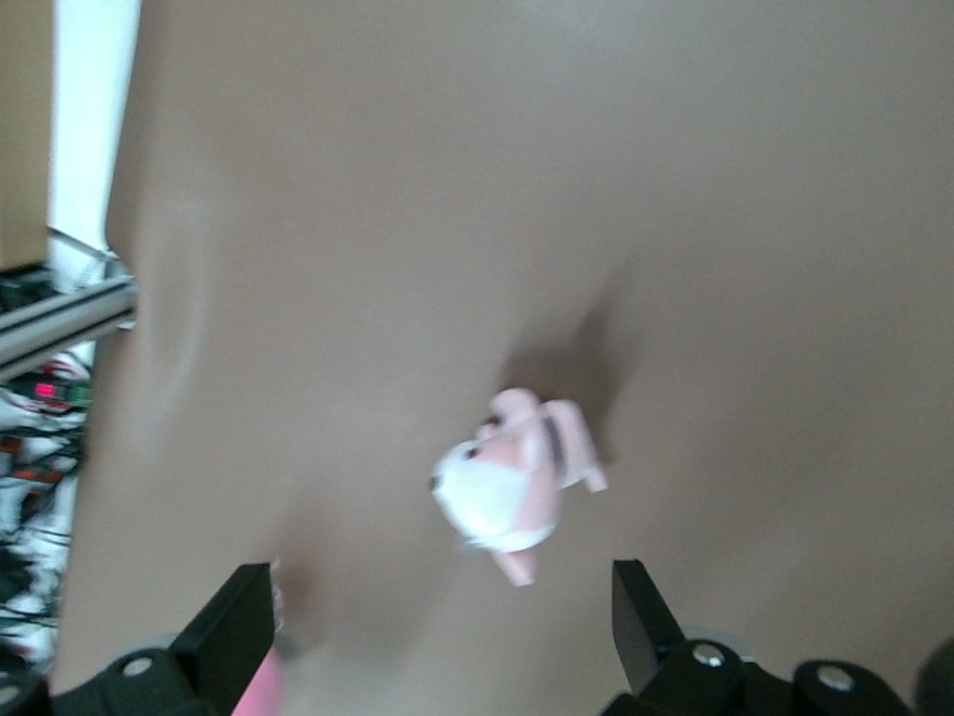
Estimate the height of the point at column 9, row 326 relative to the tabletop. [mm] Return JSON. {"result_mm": 150}
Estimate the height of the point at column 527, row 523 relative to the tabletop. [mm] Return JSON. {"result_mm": 160}
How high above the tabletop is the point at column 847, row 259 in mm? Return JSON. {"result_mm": 0}
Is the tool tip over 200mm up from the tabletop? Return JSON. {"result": true}
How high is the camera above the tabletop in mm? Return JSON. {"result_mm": 557}
